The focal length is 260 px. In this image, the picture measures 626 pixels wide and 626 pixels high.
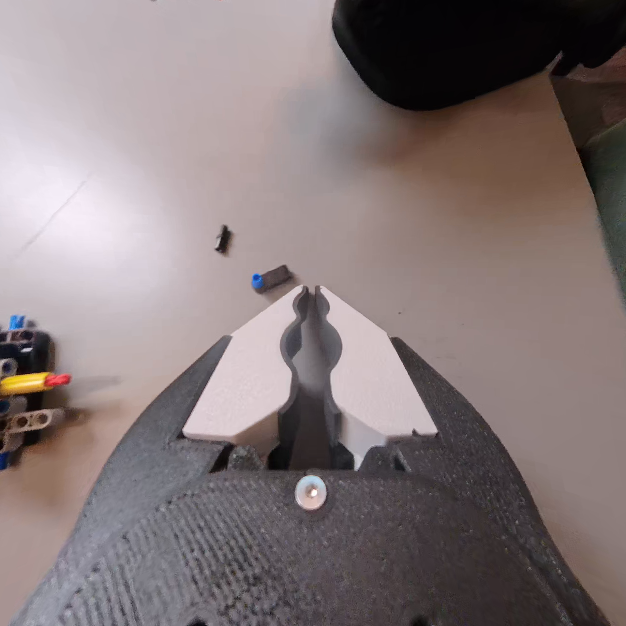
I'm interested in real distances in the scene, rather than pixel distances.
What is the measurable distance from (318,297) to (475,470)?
0.085 metres

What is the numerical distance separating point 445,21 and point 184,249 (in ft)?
0.809

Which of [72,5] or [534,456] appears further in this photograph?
[72,5]

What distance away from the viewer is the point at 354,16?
0.621 ft

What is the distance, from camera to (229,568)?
0.041 meters

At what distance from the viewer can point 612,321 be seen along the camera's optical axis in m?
0.168

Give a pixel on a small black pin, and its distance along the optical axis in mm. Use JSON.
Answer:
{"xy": [222, 238], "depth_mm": 157}

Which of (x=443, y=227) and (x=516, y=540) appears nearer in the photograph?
(x=516, y=540)

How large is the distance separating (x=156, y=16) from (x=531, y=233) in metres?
0.312

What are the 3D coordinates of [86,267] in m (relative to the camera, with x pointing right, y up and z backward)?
(-0.128, 0.026, -0.149)

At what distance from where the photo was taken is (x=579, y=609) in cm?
4.1

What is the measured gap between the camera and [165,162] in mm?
168

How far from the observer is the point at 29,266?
0.478 ft

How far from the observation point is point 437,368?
15.3 cm

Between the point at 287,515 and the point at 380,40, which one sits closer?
the point at 287,515

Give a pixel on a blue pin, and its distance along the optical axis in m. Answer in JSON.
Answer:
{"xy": [258, 282], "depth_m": 0.147}

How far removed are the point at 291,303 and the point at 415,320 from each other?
8.4 cm

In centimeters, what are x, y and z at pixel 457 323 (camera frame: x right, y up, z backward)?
(8.8, -0.7, -16.0)

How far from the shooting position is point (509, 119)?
0.200 metres
